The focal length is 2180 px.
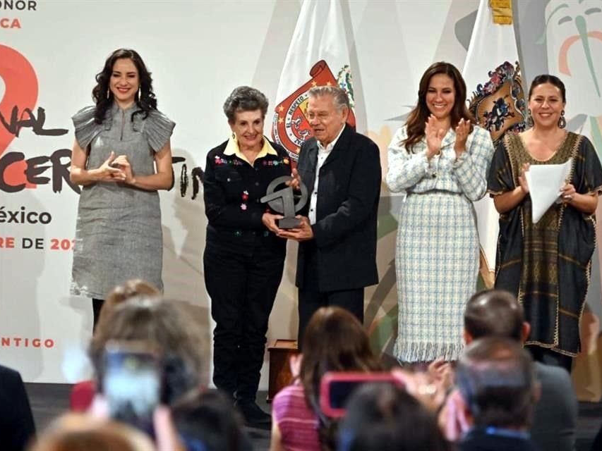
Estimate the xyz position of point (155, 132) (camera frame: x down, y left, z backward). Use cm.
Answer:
(-42, 66, -985)

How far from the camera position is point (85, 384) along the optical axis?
4657 millimetres

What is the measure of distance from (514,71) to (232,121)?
69.6 inches

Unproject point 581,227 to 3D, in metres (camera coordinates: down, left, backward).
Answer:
(0.01, -1.23, -9.58)

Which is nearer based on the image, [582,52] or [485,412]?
[485,412]

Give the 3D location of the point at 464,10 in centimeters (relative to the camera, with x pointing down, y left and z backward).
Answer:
(-112, -85, -1133)

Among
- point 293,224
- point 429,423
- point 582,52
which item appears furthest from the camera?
point 582,52

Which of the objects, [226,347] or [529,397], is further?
[226,347]

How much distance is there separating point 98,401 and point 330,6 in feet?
26.0

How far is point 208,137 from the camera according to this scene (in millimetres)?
11321

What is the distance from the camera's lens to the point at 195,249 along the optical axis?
37.5 feet

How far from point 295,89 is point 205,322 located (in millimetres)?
1461

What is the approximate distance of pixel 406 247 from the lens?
9585 millimetres

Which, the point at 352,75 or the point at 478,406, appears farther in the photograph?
the point at 352,75

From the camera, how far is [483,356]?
3.83 meters

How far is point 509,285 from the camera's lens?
31.4ft

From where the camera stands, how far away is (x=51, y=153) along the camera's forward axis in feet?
37.1

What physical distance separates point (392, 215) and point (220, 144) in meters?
1.33

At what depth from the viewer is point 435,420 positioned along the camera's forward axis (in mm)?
3222

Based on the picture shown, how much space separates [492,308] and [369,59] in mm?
6038

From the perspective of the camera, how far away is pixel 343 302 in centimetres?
949

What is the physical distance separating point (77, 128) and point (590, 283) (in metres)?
2.96

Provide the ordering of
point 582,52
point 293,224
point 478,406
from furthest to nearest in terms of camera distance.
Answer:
point 582,52
point 293,224
point 478,406
